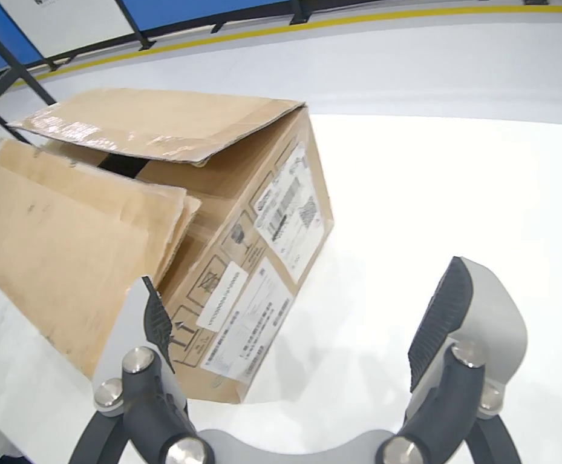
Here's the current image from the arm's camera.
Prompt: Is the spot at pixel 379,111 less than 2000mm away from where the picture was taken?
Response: Yes

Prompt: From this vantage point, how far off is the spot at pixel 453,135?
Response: 372mm

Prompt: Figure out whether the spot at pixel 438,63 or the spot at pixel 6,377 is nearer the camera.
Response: The spot at pixel 6,377

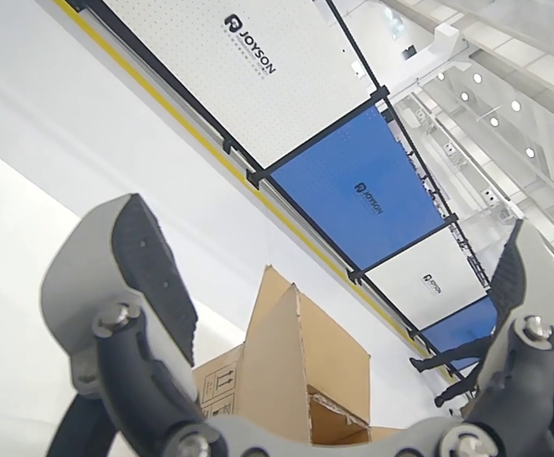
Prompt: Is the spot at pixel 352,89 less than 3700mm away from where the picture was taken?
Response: Yes

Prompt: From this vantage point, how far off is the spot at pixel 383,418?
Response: 2518mm

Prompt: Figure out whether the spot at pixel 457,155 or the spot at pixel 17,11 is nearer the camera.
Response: The spot at pixel 17,11

